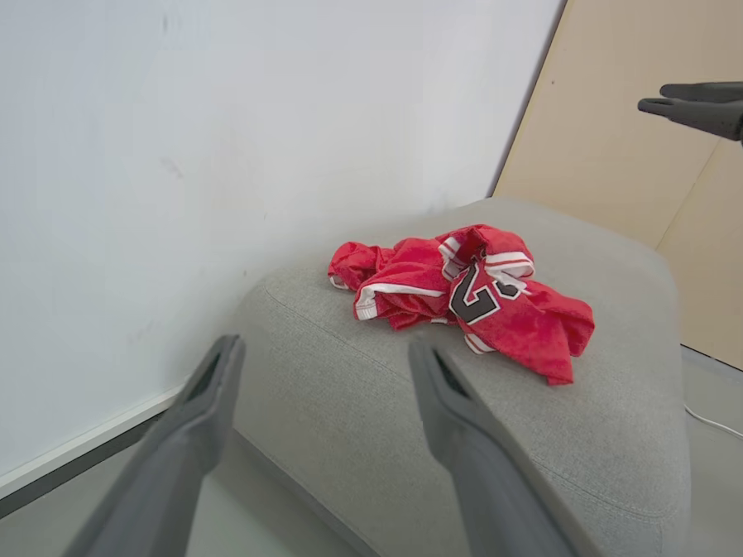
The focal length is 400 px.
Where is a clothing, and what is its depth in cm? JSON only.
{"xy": [443, 280], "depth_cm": 43.8}
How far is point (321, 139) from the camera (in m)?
0.689
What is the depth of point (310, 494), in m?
0.544
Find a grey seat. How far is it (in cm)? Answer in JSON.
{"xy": [326, 410], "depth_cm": 46.8}
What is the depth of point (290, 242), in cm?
76.2
